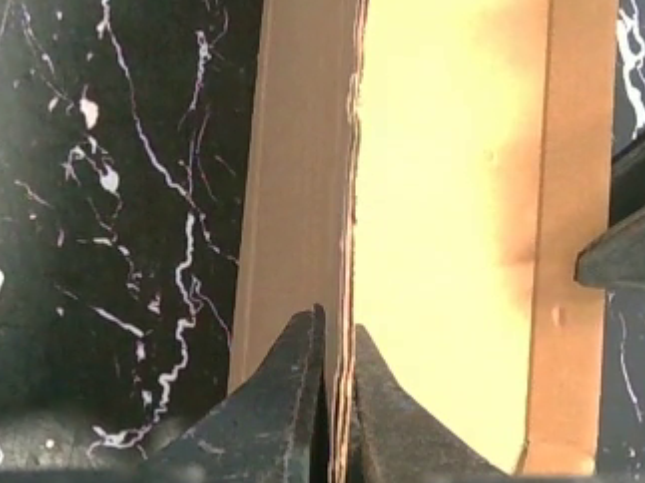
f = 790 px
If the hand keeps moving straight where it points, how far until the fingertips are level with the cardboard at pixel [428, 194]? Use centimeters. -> 12.4
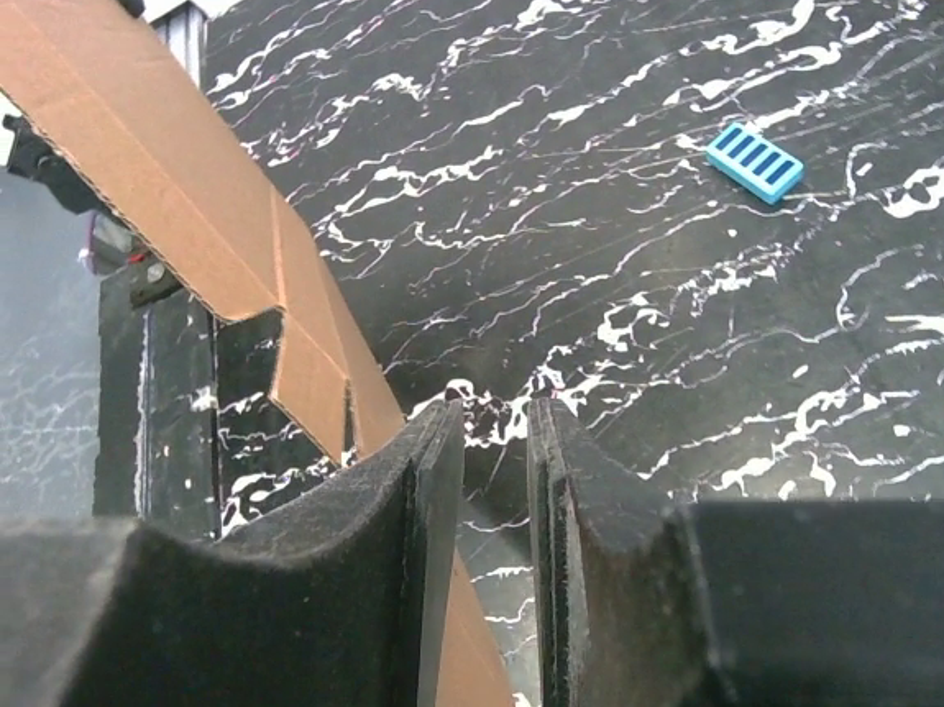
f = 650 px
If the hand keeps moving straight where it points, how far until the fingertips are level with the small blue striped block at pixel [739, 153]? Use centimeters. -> 27.9
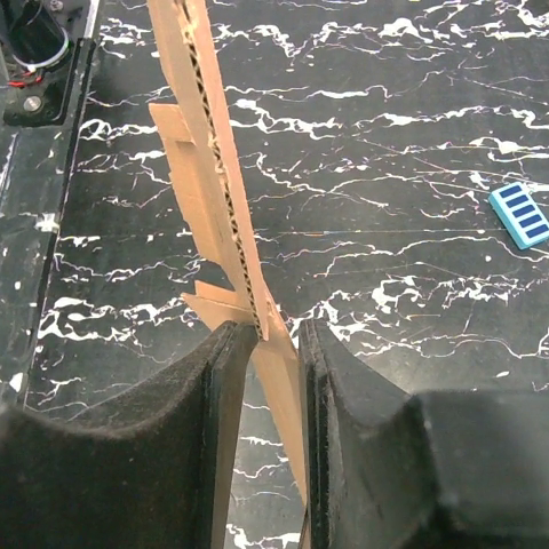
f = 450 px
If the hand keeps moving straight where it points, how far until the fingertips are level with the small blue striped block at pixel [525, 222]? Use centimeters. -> 20.4
